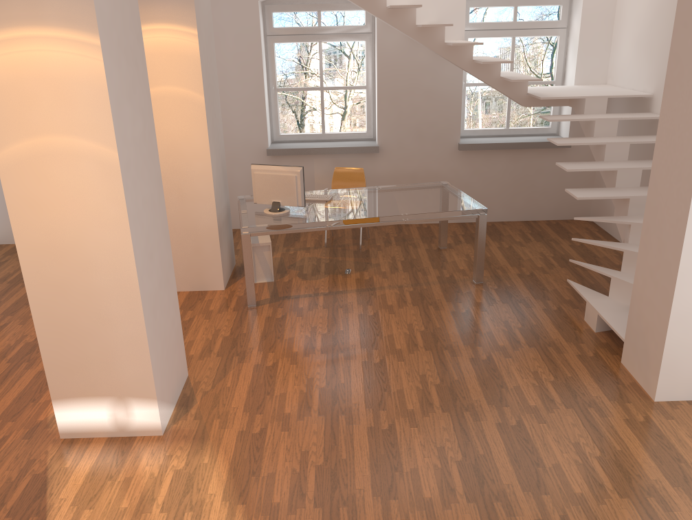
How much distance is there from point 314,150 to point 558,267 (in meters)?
3.07

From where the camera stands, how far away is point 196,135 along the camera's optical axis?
5.32 meters

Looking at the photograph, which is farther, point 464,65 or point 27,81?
point 464,65

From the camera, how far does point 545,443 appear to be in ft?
11.8

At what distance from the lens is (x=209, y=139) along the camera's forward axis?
5361mm

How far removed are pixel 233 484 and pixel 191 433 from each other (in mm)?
572

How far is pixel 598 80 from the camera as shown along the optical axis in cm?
707

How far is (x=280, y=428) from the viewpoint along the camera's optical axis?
150 inches

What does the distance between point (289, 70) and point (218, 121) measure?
3549 millimetres

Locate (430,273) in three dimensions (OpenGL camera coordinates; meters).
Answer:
(0.85, -0.13, -6.12)

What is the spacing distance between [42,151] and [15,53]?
48cm

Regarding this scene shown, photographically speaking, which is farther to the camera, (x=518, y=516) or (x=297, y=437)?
(x=297, y=437)

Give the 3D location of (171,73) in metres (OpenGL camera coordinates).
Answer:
(-1.47, 1.57, -5.14)

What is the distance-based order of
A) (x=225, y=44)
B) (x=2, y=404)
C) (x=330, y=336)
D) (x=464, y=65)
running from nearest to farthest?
(x=2, y=404) < (x=330, y=336) < (x=464, y=65) < (x=225, y=44)

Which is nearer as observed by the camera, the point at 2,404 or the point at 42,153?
the point at 42,153

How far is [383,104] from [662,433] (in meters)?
4.73

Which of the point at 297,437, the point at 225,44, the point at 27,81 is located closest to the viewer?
the point at 27,81

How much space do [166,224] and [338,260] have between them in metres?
2.78

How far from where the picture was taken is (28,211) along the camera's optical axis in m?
3.25

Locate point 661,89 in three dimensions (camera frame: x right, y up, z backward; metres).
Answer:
(3.05, 1.65, -5.89)

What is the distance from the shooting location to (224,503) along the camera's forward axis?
3215 mm

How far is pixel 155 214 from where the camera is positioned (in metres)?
3.75

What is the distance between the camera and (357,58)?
8.94 m
